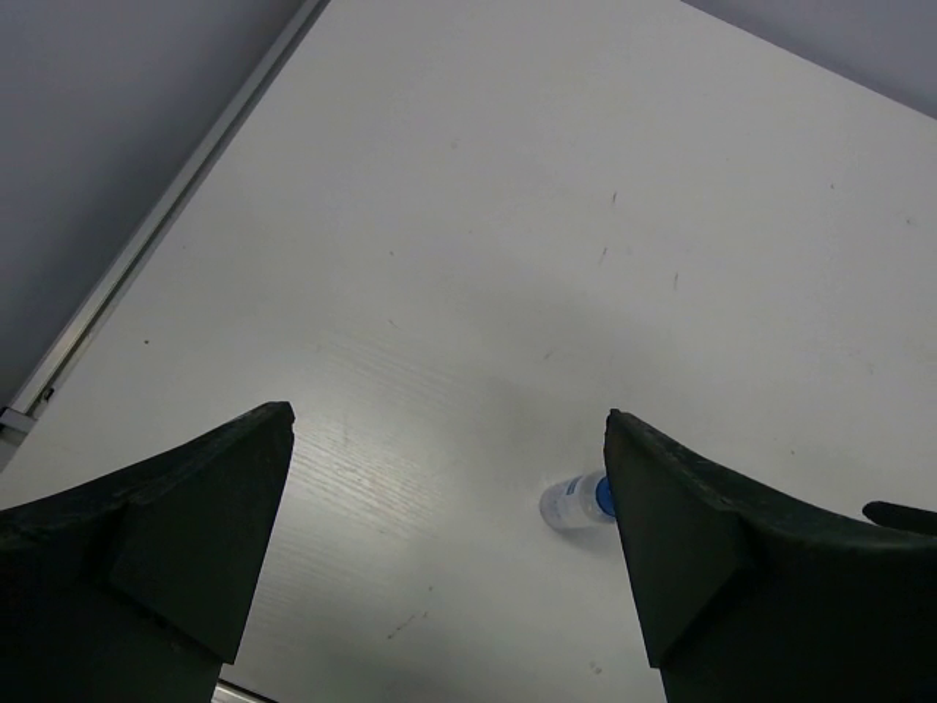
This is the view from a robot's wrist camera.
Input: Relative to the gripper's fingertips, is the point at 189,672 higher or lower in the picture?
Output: In the picture, the point at 189,672 appears lower than the gripper's fingertips.
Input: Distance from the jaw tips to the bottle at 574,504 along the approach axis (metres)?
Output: It's 0.064 m.
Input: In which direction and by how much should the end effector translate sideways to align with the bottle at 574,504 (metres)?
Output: Around 0.067 m to the right.
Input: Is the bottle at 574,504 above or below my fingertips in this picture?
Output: In the picture, the bottle at 574,504 is below the fingertips.
